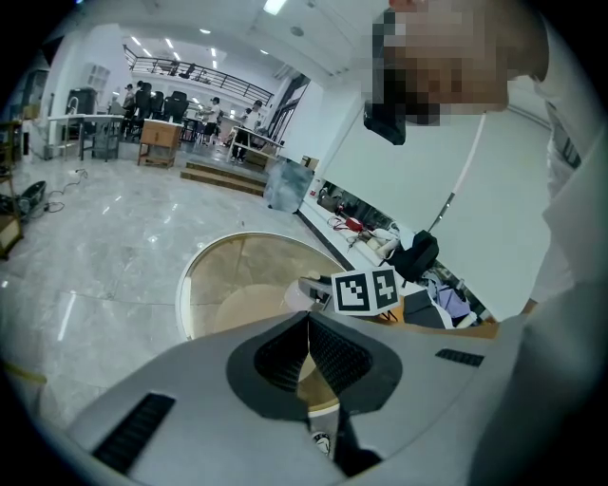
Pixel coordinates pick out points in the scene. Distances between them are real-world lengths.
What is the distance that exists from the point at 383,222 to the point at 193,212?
7.164 ft

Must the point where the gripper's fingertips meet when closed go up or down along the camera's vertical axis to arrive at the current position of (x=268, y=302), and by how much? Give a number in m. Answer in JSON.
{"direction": "down", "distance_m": 0.217}

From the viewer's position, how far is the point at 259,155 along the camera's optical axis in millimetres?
3380

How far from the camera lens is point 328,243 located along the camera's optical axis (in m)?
1.844

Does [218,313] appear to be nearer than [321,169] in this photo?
Yes

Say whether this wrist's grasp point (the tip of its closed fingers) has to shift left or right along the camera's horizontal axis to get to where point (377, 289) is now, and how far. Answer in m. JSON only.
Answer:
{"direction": "right", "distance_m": 0.089}

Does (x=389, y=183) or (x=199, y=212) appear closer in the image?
(x=199, y=212)

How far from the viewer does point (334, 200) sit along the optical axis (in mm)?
1966

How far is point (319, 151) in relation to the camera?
2148mm

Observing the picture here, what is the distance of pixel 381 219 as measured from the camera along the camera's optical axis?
177.3 centimetres

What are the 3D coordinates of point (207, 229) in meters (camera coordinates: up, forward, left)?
(0.108, 1.087, 0.834)

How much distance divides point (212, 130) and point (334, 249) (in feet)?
16.330

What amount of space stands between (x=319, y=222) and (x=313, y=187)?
65.9cm

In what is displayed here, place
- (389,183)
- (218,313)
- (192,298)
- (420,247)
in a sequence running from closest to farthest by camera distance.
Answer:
(192,298), (218,313), (420,247), (389,183)

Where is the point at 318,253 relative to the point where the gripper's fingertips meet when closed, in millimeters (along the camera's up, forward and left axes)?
(-3, 556, -54)

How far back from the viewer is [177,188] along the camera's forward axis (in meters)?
1.360

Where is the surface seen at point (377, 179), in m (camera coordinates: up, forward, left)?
(0.759, 1.570, -0.880)

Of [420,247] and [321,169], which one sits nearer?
[420,247]

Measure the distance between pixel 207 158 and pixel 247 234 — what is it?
9.420 feet

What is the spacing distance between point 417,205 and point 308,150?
2.050 m

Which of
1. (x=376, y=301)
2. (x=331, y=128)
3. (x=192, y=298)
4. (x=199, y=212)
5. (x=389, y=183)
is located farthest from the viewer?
(x=331, y=128)

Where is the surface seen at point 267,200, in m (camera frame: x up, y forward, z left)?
(0.665, 2.230, 0.613)

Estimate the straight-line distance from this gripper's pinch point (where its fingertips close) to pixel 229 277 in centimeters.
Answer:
45.8

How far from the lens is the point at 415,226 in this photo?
125.1 centimetres

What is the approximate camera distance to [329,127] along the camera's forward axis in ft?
6.599

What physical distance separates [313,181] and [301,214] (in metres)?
0.574

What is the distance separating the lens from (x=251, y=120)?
2.427 m
